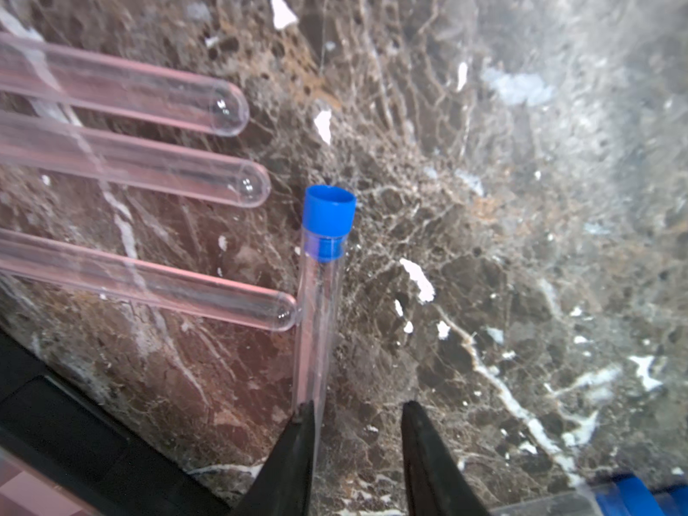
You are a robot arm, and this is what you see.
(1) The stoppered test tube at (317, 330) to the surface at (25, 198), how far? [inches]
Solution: 4.7 in
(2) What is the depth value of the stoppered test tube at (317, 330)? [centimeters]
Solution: 11.8 cm
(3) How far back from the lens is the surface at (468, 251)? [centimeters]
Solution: 9.6 cm
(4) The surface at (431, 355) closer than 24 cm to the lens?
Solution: yes
